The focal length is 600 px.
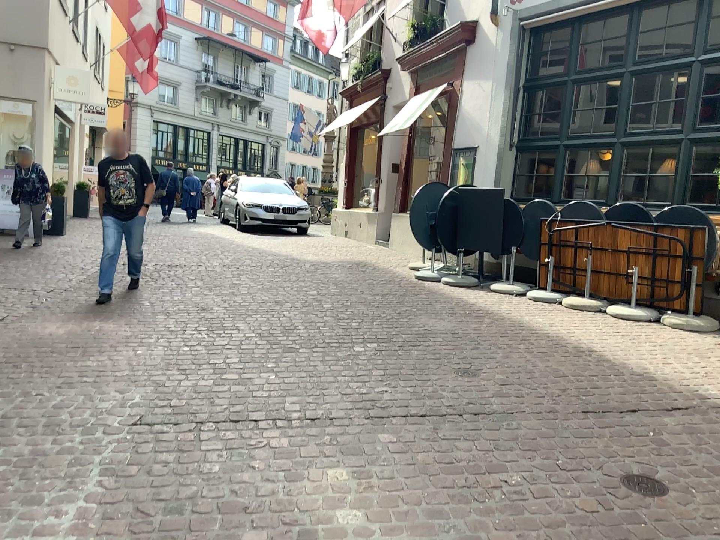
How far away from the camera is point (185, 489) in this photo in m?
2.40

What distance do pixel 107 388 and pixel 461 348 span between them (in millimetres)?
2435

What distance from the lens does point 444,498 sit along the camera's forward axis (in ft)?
7.82

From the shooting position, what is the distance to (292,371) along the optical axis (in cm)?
383

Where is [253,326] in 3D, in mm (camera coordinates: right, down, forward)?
(-821, 455, 4867)

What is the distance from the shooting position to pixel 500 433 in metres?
2.99

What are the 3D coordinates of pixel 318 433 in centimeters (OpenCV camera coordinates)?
(-18, 80, 294)

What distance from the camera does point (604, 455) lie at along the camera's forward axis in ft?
9.10

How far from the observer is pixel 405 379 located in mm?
3740

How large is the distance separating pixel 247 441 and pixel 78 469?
2.38ft

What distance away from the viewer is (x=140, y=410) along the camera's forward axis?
3123mm

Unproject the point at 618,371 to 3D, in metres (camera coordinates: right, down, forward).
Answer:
(1.77, 0.68, 4.00)

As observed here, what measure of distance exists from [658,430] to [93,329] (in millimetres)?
3875

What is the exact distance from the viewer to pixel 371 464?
104 inches

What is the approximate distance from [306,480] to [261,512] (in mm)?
276

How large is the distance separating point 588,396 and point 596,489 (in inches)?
44.8

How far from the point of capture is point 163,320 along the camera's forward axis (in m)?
4.89
